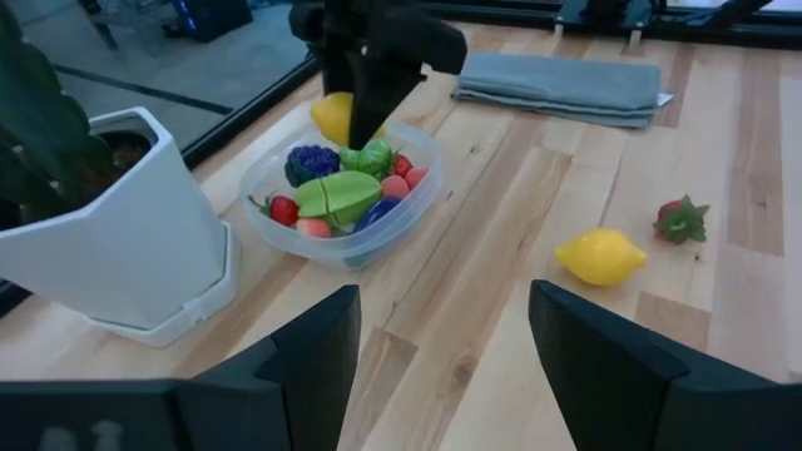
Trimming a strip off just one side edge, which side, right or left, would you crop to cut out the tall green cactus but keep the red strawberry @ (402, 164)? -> left
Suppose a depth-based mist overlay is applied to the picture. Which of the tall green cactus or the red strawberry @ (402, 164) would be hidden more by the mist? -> the red strawberry
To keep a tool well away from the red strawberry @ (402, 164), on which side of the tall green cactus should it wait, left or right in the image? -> left
